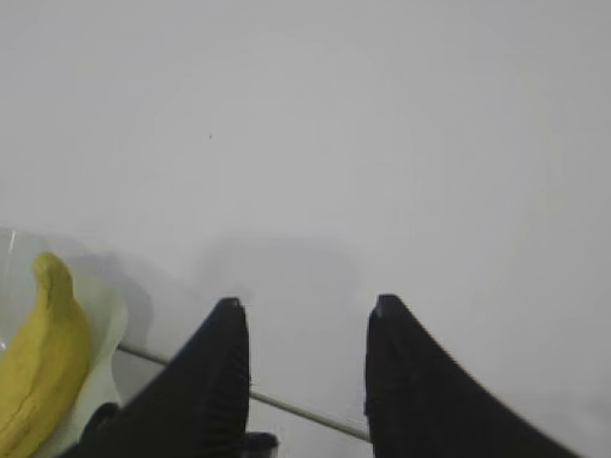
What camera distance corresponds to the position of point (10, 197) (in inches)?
16.26

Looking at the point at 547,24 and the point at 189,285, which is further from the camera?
the point at 547,24

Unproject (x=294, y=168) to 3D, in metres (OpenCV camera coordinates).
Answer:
(-0.008, -0.043, 0.421)

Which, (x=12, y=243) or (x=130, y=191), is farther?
(x=130, y=191)

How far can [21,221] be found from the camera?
39.8 centimetres

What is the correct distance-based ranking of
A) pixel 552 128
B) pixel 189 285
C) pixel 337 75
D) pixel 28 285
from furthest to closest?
pixel 337 75, pixel 552 128, pixel 189 285, pixel 28 285

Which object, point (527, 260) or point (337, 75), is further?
point (337, 75)

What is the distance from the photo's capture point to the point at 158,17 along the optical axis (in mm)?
561

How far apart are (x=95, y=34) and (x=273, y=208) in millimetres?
282

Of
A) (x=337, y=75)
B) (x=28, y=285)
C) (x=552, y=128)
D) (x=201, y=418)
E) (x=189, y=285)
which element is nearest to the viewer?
(x=201, y=418)

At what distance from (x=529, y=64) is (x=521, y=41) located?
0.035 metres

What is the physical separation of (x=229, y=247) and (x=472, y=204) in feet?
0.534

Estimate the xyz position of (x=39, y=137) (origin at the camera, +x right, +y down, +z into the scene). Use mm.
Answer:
(-204, -70, 452)

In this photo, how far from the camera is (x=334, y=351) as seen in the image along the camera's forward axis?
32.9cm

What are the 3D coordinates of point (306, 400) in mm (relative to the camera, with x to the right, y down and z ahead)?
(0, 89, 313)

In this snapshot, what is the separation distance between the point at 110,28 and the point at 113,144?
0.170m

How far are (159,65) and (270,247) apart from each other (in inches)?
9.00

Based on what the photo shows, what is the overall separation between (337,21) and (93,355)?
1.266 feet

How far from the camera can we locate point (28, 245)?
316 millimetres

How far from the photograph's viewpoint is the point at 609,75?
0.477 metres

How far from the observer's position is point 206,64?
19.98 inches

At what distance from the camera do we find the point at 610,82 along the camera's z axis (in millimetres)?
472

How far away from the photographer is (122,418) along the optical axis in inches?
3.04
